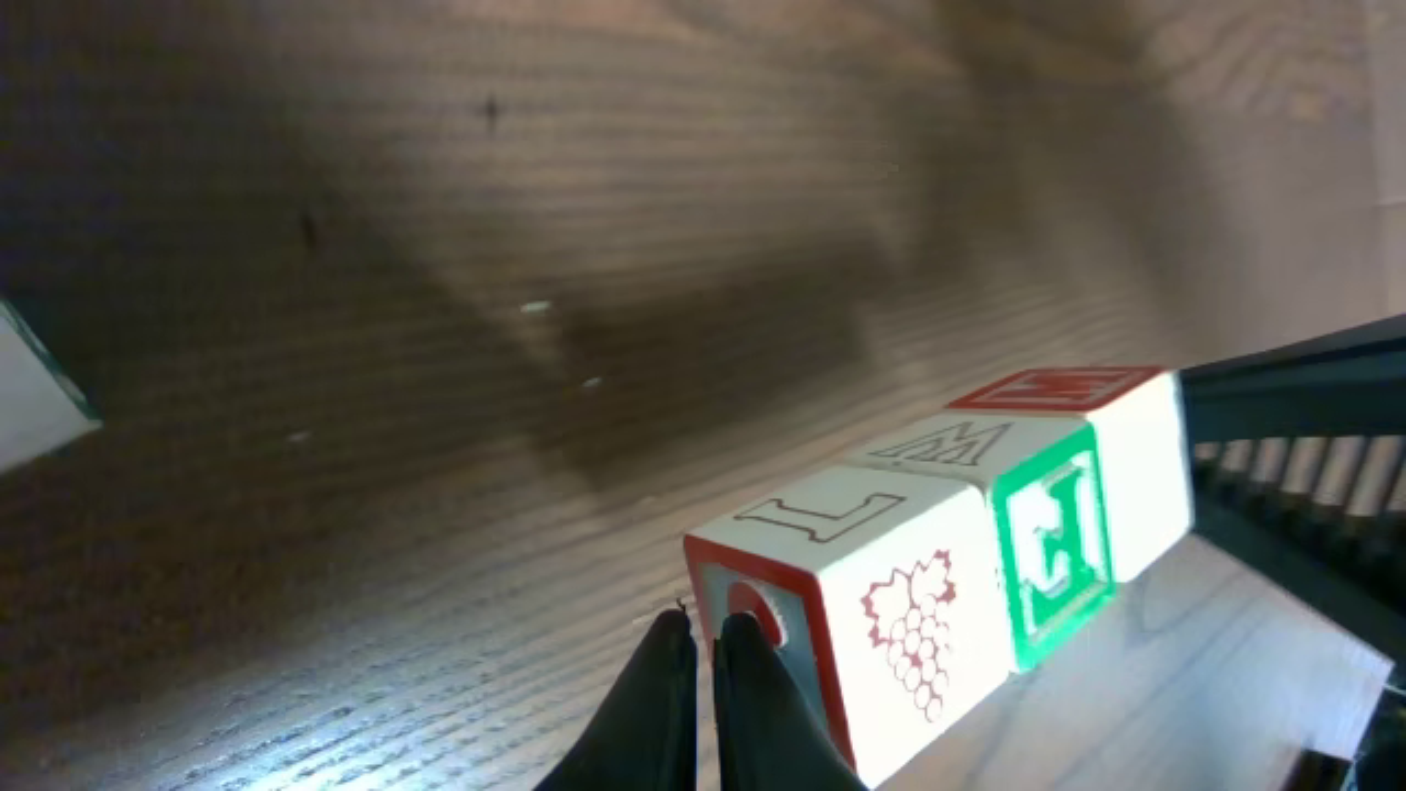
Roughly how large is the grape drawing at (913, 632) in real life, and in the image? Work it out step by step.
Actual span ≈ 1.9 cm
Edges: (905, 572), (924, 714)
Span in pixels = √((924 - 905)² + (714 - 572)²) = 143 px
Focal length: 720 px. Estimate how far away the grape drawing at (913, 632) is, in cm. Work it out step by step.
Depth = focal length · actual span / span in pixels = 720 · 1.9 / 143 = 9.6 cm
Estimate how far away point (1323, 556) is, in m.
0.12
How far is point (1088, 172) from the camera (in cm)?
27.2
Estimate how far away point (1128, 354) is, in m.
0.29
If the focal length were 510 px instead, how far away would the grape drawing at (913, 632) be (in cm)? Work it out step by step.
Depth = focal length · actual span / span in pixels = 510 · 1.9 / 143 = 6.8 cm
